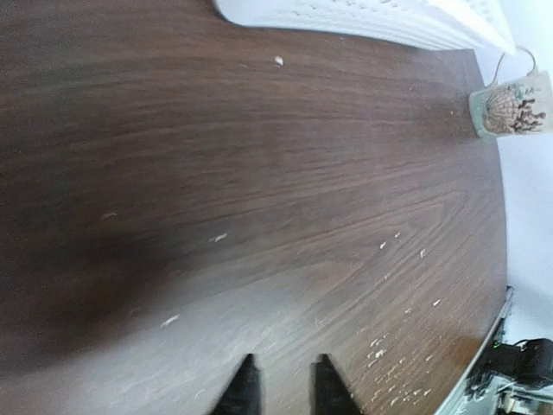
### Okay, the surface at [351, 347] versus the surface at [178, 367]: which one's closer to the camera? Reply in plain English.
Should be the surface at [178, 367].

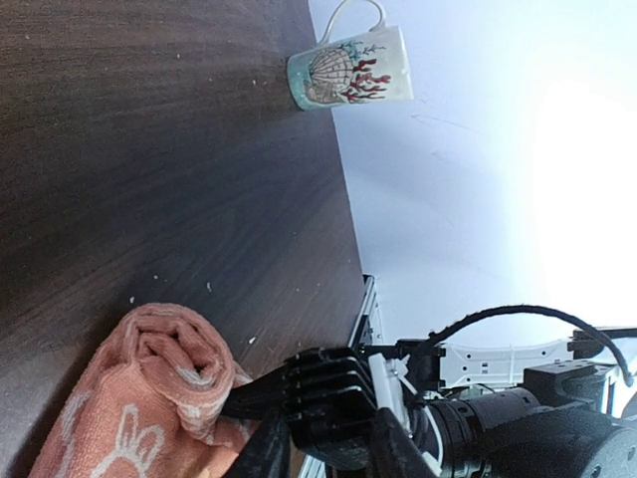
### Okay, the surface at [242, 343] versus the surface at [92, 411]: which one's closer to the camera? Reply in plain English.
Should be the surface at [92, 411].

